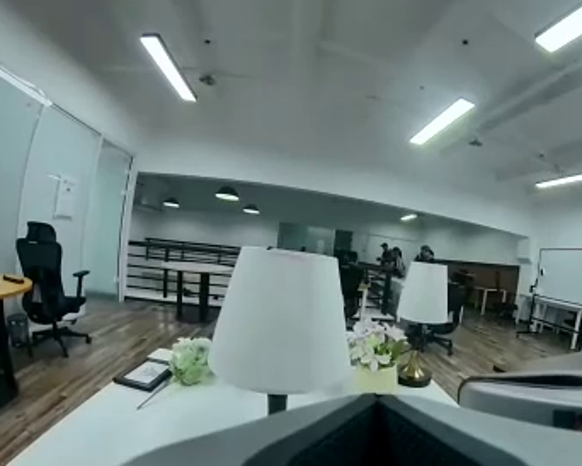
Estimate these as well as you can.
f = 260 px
Input: i need the depth for the lamp at (279,323)
Options: 31 cm | 66 cm
Output: 31 cm
Input: Along the viewing direction, how far away is the point at (313,56)?
Options: 513 cm | 314 cm | 838 cm
Output: 314 cm
Input: What distance separates the point at (365,147) from the camera?
Options: 849 cm | 416 cm
Output: 416 cm
Input: How far is the point at (547,364) from where the picture was taken?
Options: 116 cm | 64 cm | 36 cm | 20 cm
Output: 64 cm
Input: Please compare the point at (279,397) and the point at (405,121) and say which is nearer to the camera.
Options: the point at (405,121) | the point at (279,397)
Output: the point at (279,397)
